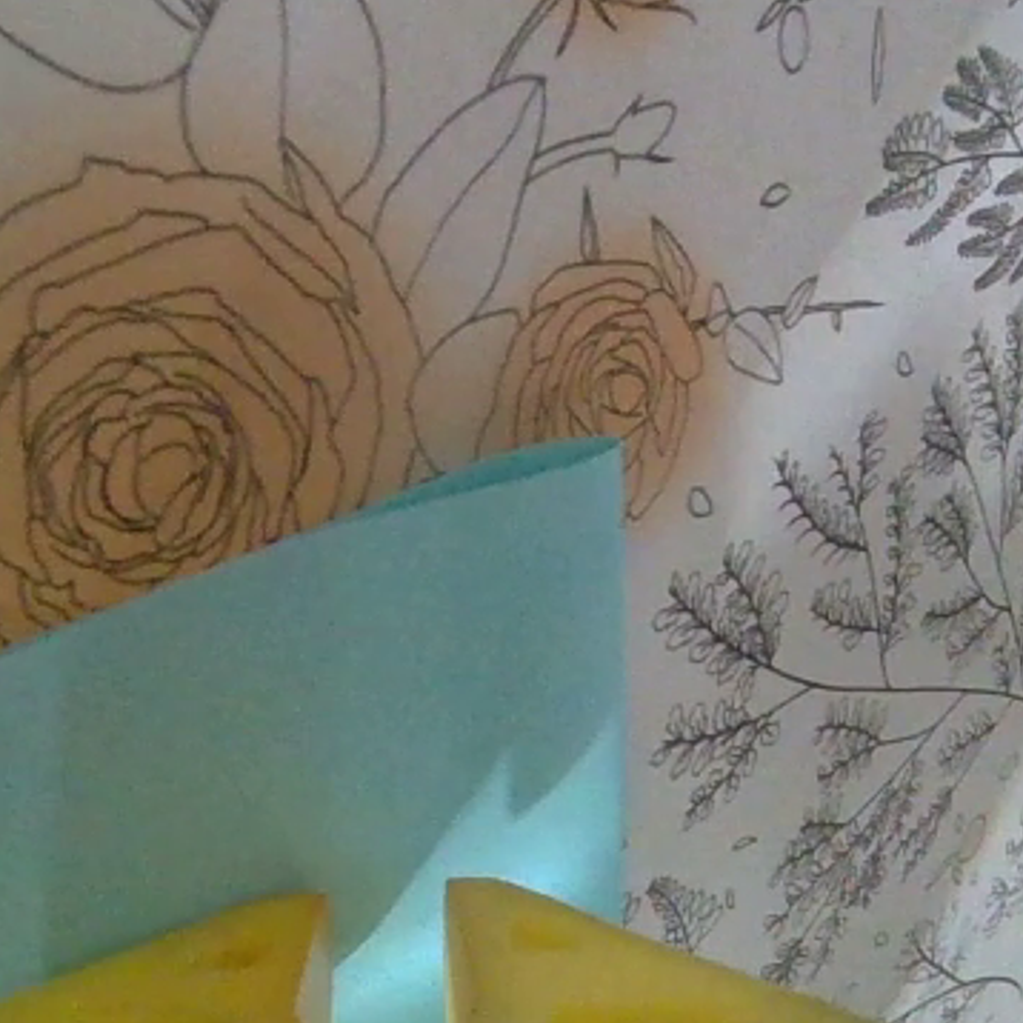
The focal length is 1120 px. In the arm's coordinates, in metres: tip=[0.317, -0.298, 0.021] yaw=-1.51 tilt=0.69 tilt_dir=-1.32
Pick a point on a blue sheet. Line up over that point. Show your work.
Blue sheet: at (158, 787)
Where the gripper would land: (379, 930)
Gap right in the picture ≈ -0.019 m
Gap up in the picture ≈ 0.021 m
Picture right, in the arm's axes = (cos(yaw), sin(yaw)) = (cos(-1.51), sin(-1.51)) = (0.061, -0.998)
Picture up, in the arm's axes = (-sin(yaw), cos(yaw)) = (0.998, 0.061)
Move = gap right * picture right + gap up * picture up = -0.019 * (0.061, -0.998) + 0.021 * (0.998, 0.061) = (0.020, 0.020) m
Goal = tip + move = (0.317, -0.298) + (0.020, 0.020) = (0.337, -0.278) m
Distance to move = sqrt(0.020^2 + 0.020^2) = 0.028 m
Lined up to begin with (within 0.02 m)? 0.028 >= 0.02, so no
